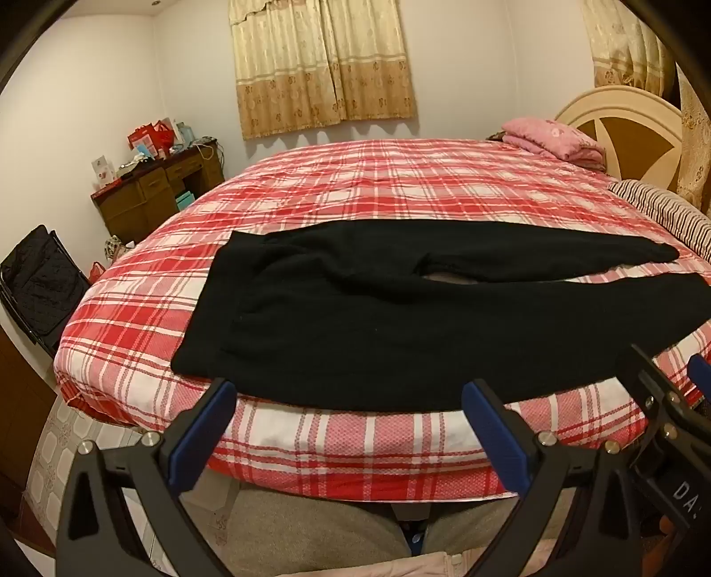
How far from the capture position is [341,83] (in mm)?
1685

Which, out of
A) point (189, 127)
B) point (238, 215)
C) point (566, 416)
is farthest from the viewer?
point (189, 127)

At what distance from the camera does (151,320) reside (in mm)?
290

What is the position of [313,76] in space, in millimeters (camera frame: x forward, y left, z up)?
(1650, 278, 1860)

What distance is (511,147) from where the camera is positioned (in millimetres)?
1067

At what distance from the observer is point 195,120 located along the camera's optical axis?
192.3 cm

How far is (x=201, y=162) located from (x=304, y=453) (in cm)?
250.2

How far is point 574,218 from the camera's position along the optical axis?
0.404 metres

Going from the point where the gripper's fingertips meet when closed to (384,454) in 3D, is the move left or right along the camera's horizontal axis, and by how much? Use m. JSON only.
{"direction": "right", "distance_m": 0.030}

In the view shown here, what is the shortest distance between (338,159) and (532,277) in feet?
2.807

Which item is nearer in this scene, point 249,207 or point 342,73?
point 249,207

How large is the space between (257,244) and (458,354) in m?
0.304

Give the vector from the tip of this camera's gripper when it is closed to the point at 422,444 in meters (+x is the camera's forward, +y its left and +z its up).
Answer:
(0.058, -0.060, -0.077)

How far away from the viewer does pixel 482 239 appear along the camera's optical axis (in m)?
0.351

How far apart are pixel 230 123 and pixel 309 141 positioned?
2.652 feet

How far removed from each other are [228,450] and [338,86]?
2391mm

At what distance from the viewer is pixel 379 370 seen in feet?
0.755

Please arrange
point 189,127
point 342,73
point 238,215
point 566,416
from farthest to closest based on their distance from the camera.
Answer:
1. point 189,127
2. point 342,73
3. point 238,215
4. point 566,416

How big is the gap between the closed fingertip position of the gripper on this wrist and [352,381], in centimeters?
10.2

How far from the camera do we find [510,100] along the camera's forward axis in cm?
157.3

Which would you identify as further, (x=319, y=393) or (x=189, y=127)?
(x=189, y=127)

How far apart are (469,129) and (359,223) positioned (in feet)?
7.463

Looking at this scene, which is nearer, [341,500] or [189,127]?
[341,500]

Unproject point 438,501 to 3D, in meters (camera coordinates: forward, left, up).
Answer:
(0.181, -0.080, -0.174)

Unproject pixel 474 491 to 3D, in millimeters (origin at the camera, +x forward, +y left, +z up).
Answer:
(175, -111, -164)

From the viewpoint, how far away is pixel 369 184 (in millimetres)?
604

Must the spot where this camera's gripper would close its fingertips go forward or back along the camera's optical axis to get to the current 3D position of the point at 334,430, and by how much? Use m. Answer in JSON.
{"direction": "forward", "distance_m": 0.076}
